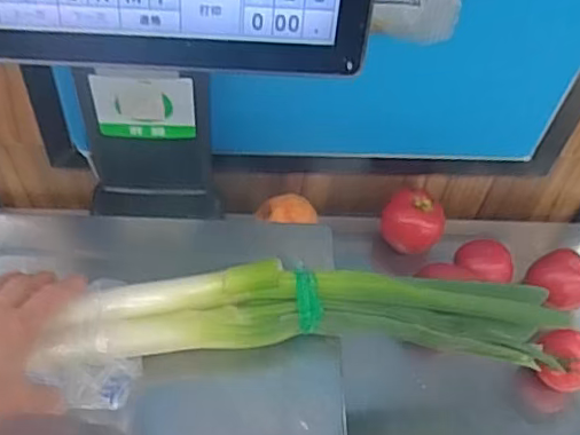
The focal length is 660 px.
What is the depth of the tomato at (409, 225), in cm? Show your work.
Edge pixels: (412, 188), (412, 254)
Actual span ≈ 7.9 cm
Span in pixels = 254 - 188 = 66 px
Depth = focal length × actual span / span in pixels = 660 × 7.9 / 66 = 79.0 cm
